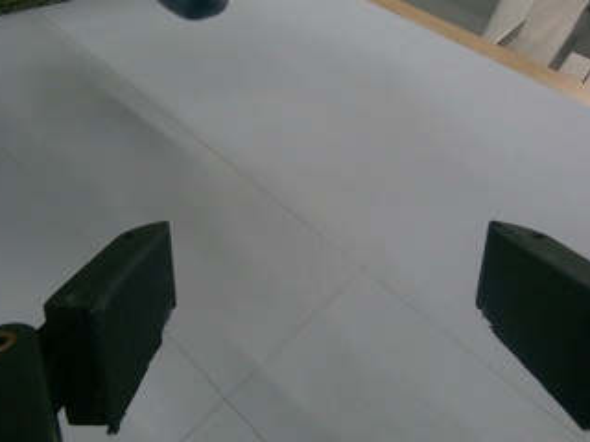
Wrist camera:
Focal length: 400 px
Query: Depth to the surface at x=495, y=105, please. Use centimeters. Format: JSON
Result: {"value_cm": 33.5}
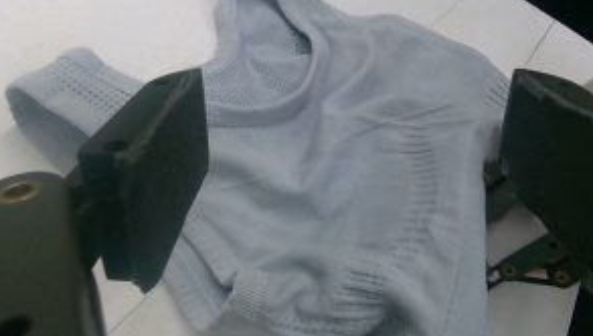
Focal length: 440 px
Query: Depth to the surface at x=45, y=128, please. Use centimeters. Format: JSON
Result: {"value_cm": 24.5}
